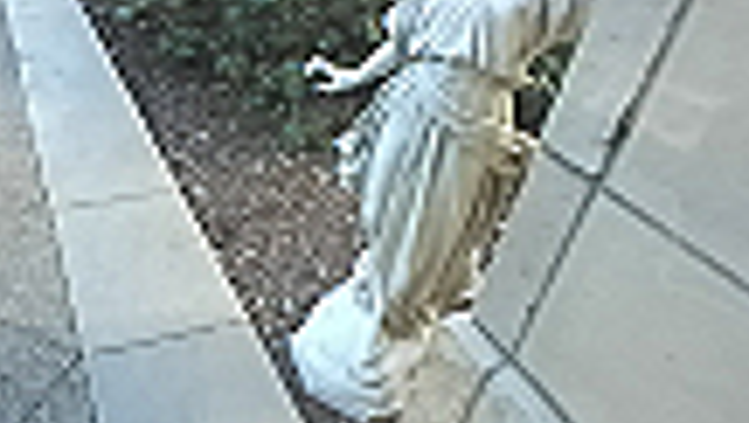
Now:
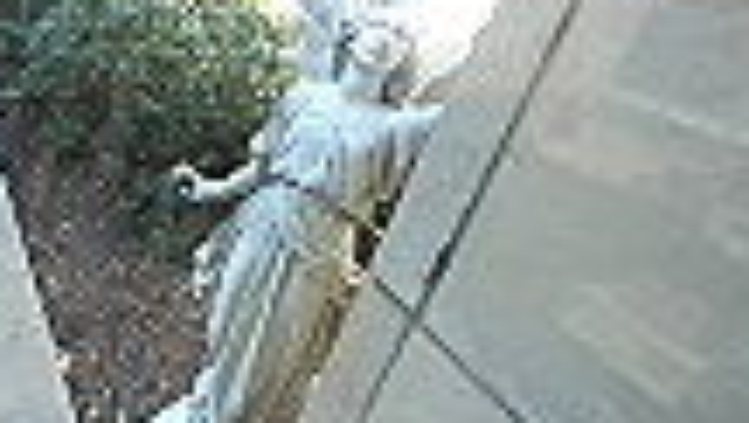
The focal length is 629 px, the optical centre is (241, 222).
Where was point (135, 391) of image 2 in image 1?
[294, 280]
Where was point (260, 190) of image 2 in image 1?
[401, 71]
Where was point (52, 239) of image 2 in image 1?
[186, 149]
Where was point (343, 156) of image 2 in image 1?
[490, 19]
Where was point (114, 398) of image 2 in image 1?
[277, 290]
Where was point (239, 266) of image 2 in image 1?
[389, 150]
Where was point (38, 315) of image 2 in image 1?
[191, 224]
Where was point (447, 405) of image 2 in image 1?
[643, 269]
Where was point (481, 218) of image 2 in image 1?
[671, 70]
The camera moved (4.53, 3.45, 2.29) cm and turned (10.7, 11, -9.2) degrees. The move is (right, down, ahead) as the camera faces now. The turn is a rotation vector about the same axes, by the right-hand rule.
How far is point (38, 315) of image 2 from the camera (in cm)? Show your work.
Same point in image 1: (191, 224)
Lens distortion: small
With the camera's turn undone = (191, 224) rotated by (-10.7, -11, 9.2) degrees = (55, 326)
Parallax in x = 55 - 38 = 17 px
Pixels from centre = 55 - 241 = -186 px
Depth = (focal length * move right - pixels from centre * move ahead) / parallax = (629 * 4.53 - (-186) * 2.29) / 17 = (2849.37 - (-425.94)) / 17 = 3275.31 / 17 = 192.7 cm
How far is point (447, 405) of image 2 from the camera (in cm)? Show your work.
Same point in image 1: (643, 269)
Lens distortion: small
With the camera's turn undone = (643, 269) rotated by (-10.7, -11, 9.2) degrees = (481, 431)
Parallax in x = 481 - 447 = 34 px
Pixels from centre = 481 - 241 = 240 px
Depth = (focal length * move right - pixels from centre * move ahead) / parallax = (629 * 4.53 - 240 * 2.29) / 34 = (2849.37 - 549.6) / 34 = 2299.77 / 34 = 67.6 cm
